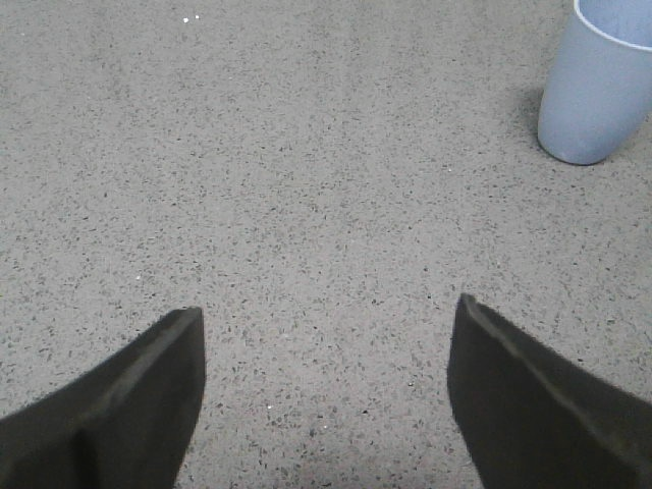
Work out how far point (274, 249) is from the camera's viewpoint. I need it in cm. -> In camera coordinates, point (274, 249) has a depth of 32.1 cm.
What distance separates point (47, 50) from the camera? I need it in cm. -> The camera is separated from point (47, 50) by 44.9 cm.
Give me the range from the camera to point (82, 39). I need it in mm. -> Measured from the camera, point (82, 39) is 460 mm away.
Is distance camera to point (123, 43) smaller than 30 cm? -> no
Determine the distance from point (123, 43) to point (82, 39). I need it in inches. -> Going straight from point (123, 43) to point (82, 39) covers 1.5 in.
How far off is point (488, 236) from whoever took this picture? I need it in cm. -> The camera sees point (488, 236) at a depth of 33.0 cm.
